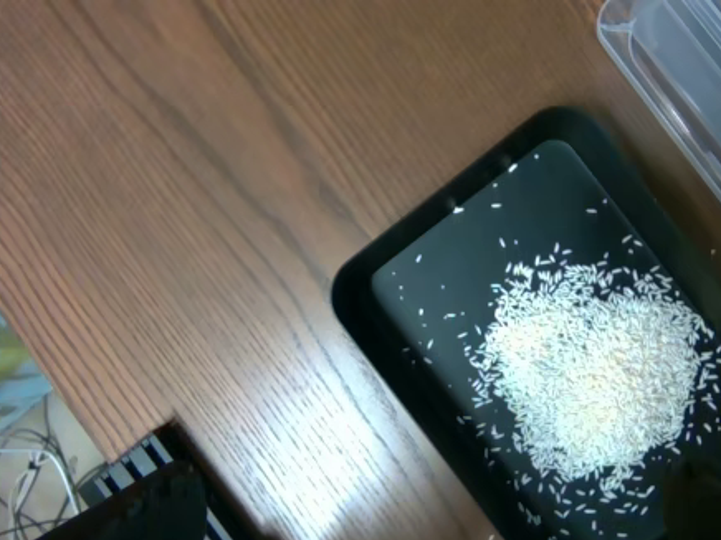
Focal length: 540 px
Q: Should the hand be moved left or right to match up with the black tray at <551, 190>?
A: Right.
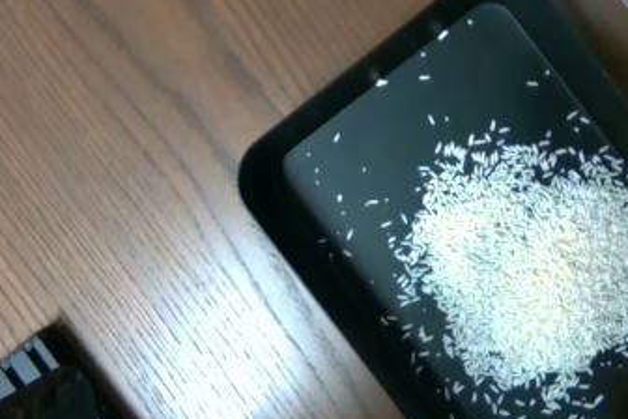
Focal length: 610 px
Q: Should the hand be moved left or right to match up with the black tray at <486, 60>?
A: Right.
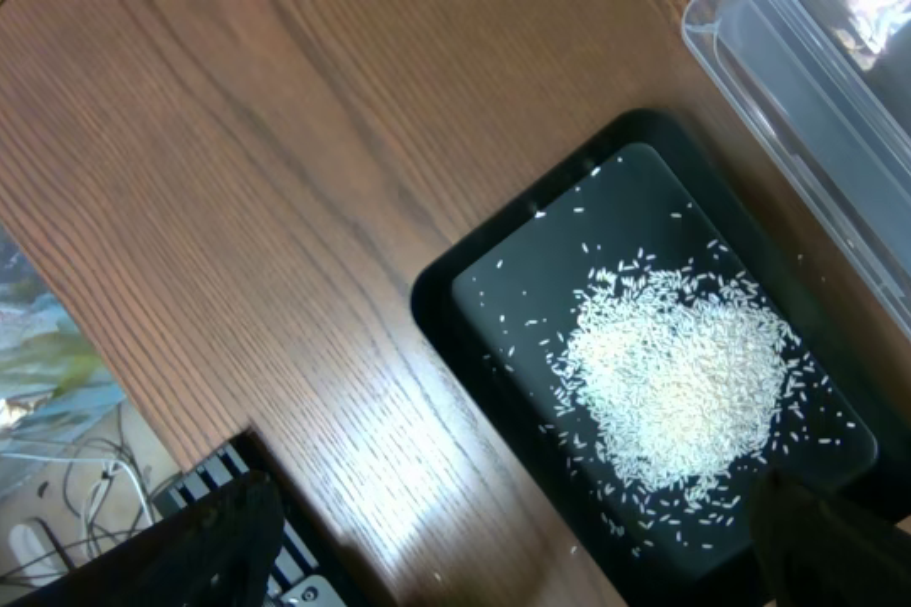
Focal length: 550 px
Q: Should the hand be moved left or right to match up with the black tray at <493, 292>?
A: Left.
